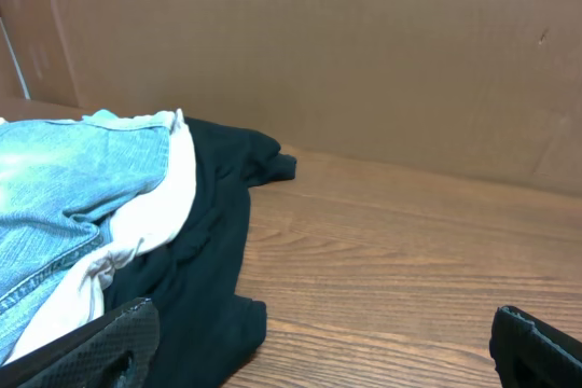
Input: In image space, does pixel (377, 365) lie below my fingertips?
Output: yes
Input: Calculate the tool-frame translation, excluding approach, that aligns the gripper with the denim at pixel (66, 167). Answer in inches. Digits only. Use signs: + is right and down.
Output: (-10.2, 2.1)
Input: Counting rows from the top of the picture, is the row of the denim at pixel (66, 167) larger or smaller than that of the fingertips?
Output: smaller
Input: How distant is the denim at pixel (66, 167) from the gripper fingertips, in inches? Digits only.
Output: 14.3
